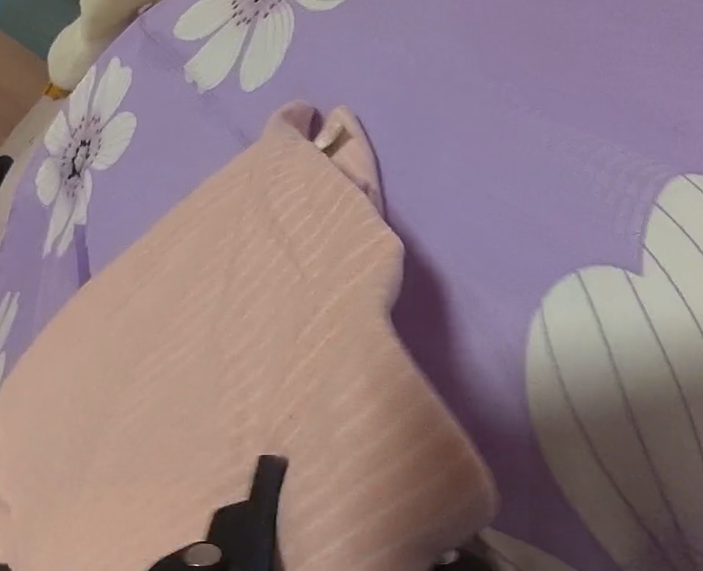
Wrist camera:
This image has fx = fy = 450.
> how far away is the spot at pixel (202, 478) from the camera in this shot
Relative to the camera, the spot at pixel (202, 478) sits at a depth of 13.8 centimetres.
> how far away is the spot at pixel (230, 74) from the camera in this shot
Relative to the camera, the spot at pixel (230, 74) sits at a depth of 31.5 centimetres.
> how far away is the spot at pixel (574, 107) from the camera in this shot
Relative to the camera, the spot at pixel (574, 107) sits at a depth of 13.4 centimetres.
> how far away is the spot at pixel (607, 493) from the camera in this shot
Relative to the camera, the spot at pixel (607, 493) sits at a depth of 7.9 centimetres.
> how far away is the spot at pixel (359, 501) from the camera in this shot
Relative to the camera, the spot at pixel (359, 501) sits at a depth of 8.5 centimetres.
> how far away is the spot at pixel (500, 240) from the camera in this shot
Relative to the camera, the spot at pixel (500, 240) sits at a depth of 12.8 centimetres.
